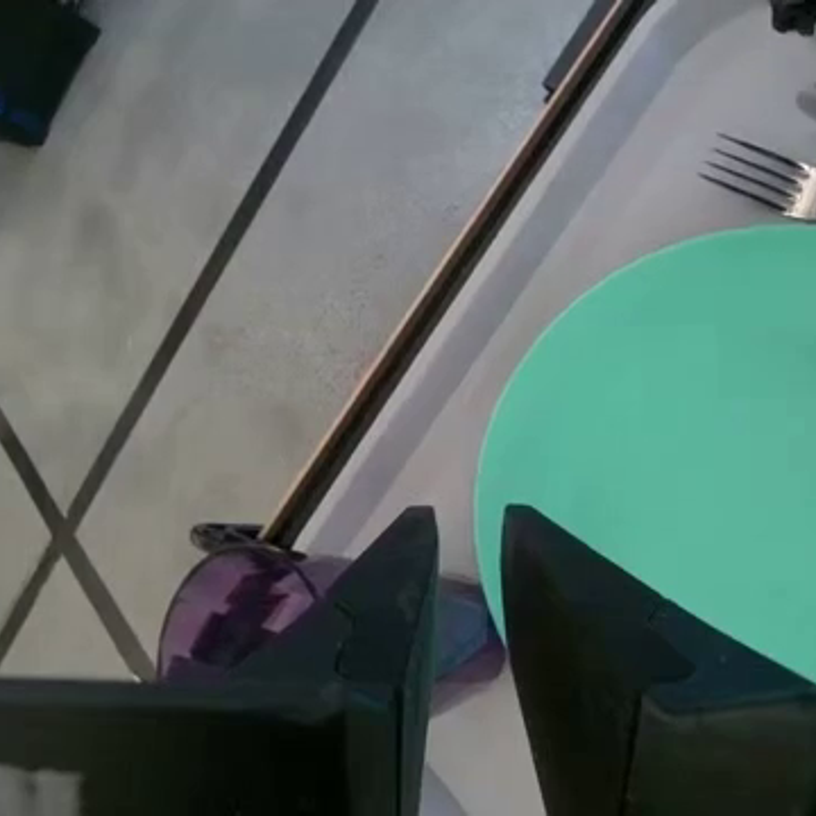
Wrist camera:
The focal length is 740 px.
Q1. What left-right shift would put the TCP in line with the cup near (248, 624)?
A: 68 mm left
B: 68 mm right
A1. A

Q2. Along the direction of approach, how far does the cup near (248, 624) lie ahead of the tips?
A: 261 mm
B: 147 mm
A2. B

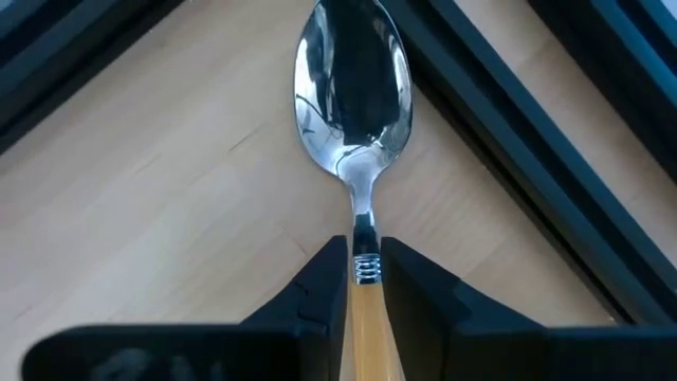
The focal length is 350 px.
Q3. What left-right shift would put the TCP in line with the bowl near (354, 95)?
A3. 5 mm left.

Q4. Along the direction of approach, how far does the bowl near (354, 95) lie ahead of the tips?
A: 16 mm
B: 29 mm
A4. B

